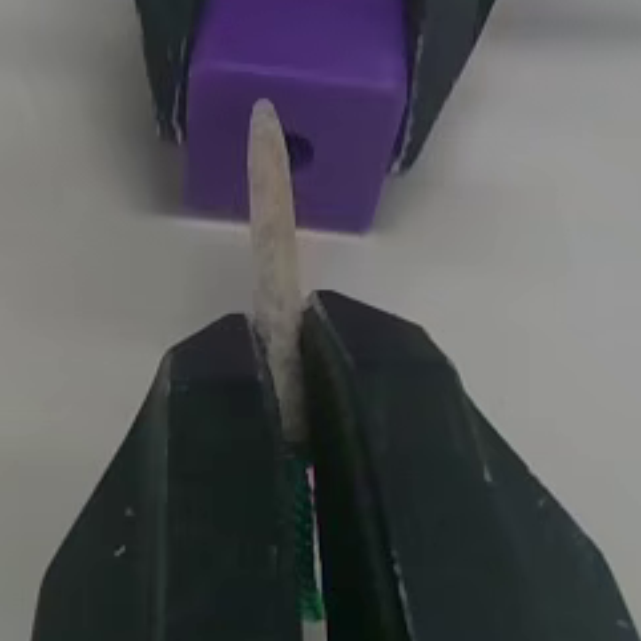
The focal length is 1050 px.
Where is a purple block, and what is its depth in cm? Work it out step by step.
Pixel: (304, 33)
Opposite edges: (189, 75), (405, 101)
Apparent size = sqrt((405 - 189)^2 + (101 - 75)^2) = 218 px
Actual size: about 2.8 cm
Depth = focal length * actual size / apparent size = 1050 * 2.8 / 218 = 13.5 cm
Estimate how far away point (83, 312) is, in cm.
14.4
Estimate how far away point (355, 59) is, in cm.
13.8
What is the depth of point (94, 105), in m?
0.170
